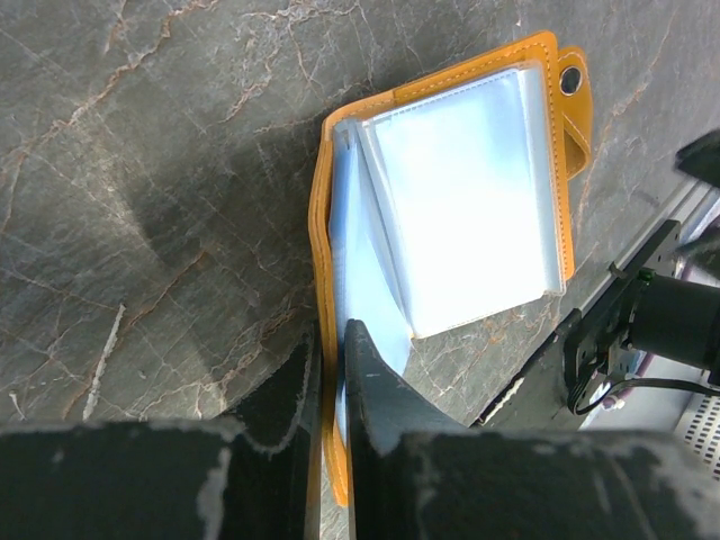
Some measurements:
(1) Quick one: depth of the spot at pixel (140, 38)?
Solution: Estimated at 0.115m.
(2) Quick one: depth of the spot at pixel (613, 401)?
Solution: Estimated at 0.437m.
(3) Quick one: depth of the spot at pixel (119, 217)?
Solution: Estimated at 0.121m.
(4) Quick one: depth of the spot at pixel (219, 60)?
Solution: Estimated at 0.130m.
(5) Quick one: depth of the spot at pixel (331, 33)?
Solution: Estimated at 0.153m.
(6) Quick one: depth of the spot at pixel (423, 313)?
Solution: Estimated at 0.187m.
